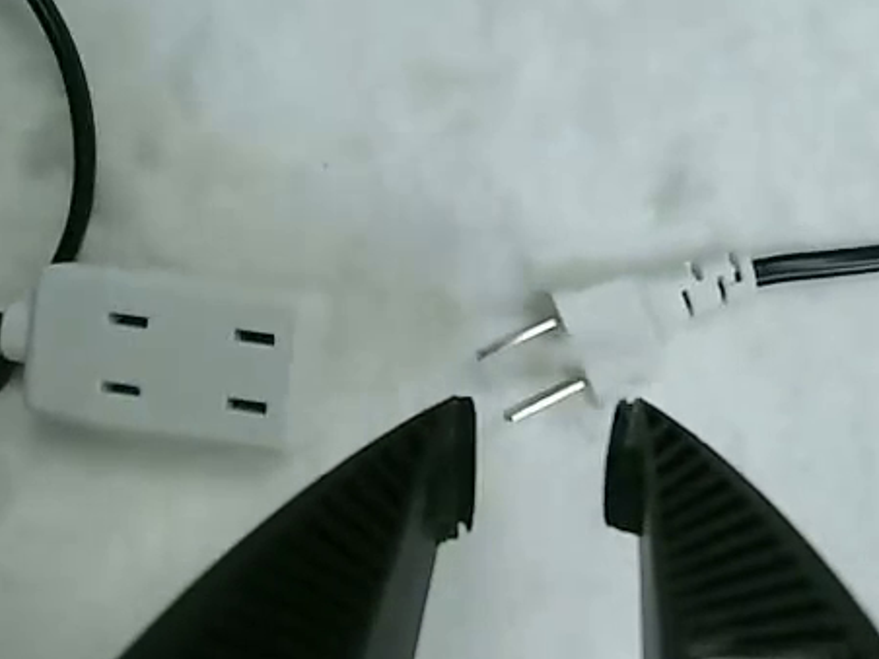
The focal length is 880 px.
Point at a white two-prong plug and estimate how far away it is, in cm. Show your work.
Position in the image: (621, 319)
Endpoints: (607, 281), (632, 385)
Size in the image = √((632 − 607)² + (385 − 281)²) = 107 px
Actual size ≈ 2.0 cm
Depth = focal length × actual size ÷ size in the image = 880 × 2.0 ÷ 107 = 16.4 cm
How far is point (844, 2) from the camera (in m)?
0.158
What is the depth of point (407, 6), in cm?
16.1
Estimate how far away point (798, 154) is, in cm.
16.0
